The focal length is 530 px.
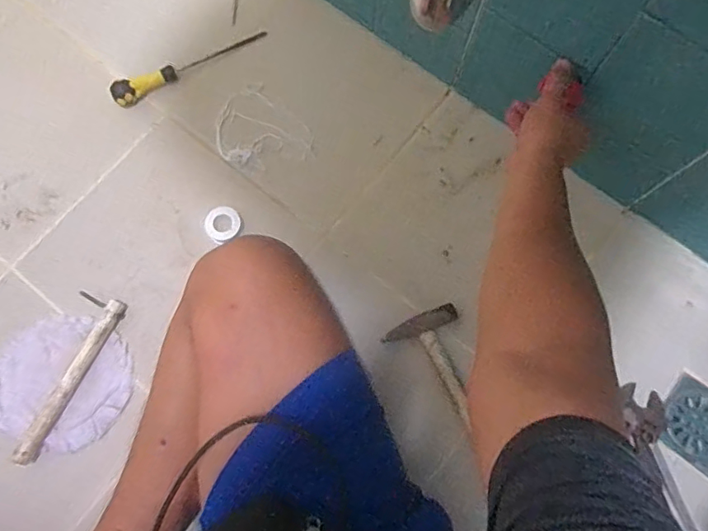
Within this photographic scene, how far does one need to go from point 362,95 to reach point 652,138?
0.396 m

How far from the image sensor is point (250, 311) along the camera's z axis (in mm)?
538

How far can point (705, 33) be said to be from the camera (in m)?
0.503

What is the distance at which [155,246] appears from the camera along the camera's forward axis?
2.427ft

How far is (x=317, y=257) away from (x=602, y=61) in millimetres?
413

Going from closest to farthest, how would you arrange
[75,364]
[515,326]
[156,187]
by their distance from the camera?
[515,326] → [75,364] → [156,187]

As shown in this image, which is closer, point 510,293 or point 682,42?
point 510,293

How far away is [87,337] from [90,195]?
0.213 meters

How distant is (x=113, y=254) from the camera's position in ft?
2.423

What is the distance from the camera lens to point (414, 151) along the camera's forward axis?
2.583ft

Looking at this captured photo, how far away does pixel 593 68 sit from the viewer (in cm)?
60.7

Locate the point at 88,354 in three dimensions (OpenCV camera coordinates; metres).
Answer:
(-0.345, 0.116, 0.685)

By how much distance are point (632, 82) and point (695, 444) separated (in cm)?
45.9

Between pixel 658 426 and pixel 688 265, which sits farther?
pixel 688 265

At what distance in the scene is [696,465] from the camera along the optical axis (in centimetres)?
68.4

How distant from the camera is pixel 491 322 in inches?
16.79

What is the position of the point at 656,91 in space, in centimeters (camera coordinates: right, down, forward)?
(32.6, -18.8, 58.5)

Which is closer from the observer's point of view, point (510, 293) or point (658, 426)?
point (510, 293)

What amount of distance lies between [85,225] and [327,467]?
19.25 inches

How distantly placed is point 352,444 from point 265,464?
8.9cm

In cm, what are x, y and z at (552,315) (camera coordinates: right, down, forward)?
(14.6, 3.7, 39.9)

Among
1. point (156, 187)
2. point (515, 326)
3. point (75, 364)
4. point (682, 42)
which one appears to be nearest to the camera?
point (515, 326)

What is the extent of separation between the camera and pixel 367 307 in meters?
0.720
